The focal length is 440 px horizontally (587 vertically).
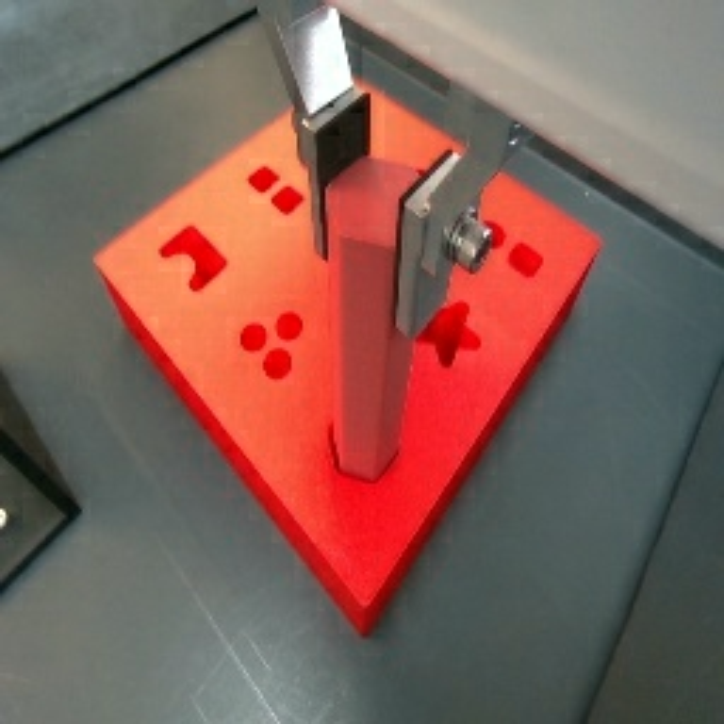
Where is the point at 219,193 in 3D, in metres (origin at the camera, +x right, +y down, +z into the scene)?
(-0.091, -0.085, 0.298)

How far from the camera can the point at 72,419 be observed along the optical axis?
0.908 feet

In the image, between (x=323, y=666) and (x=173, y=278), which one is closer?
(x=323, y=666)

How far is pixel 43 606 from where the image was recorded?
0.228 metres

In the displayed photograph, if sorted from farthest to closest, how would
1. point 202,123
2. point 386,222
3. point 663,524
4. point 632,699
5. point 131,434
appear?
point 202,123 > point 131,434 > point 663,524 > point 632,699 > point 386,222

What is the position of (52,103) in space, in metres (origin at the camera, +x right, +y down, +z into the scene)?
(-0.285, -0.183, 0.412)

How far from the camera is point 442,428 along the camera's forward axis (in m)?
0.220

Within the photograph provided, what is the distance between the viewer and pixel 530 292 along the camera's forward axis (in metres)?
0.261

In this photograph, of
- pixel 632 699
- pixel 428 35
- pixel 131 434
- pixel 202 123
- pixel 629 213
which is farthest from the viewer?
pixel 202 123

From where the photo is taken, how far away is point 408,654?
0.219 metres

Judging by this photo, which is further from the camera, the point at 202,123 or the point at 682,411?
the point at 202,123

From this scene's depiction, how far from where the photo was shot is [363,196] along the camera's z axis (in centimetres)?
13.1

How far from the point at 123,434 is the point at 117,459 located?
0.013 metres

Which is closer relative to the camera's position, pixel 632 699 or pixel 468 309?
pixel 632 699

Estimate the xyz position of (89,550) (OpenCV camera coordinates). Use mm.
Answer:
(-146, 78, 241)

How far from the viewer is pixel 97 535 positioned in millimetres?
244

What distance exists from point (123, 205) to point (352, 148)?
308 mm

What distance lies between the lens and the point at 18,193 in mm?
374

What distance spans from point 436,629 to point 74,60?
490 mm

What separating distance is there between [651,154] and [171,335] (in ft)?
0.762

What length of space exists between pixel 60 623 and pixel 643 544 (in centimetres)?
31.4

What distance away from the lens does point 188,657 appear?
217mm

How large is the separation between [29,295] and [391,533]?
301mm
